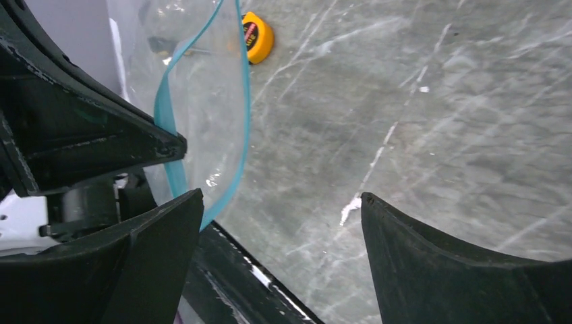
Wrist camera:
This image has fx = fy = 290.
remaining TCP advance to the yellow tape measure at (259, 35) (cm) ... 26.8
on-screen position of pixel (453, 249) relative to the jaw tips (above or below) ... below
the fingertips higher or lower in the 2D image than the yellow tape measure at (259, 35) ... lower
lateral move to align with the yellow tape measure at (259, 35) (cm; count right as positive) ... -3.5
